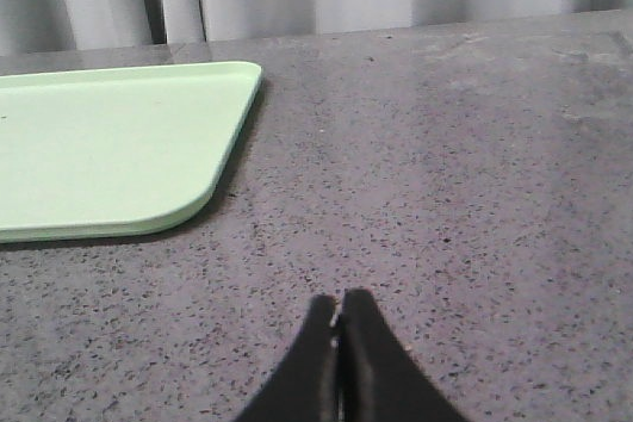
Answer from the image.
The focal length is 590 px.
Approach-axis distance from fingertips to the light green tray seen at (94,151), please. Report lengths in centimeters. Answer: ~27.6 cm
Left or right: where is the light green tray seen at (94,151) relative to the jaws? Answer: left
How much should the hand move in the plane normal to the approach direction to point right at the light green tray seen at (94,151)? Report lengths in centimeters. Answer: left by 16.8 cm, down by 5.2 cm
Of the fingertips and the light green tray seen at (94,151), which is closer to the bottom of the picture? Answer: the fingertips
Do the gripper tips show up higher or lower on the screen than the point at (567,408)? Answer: higher
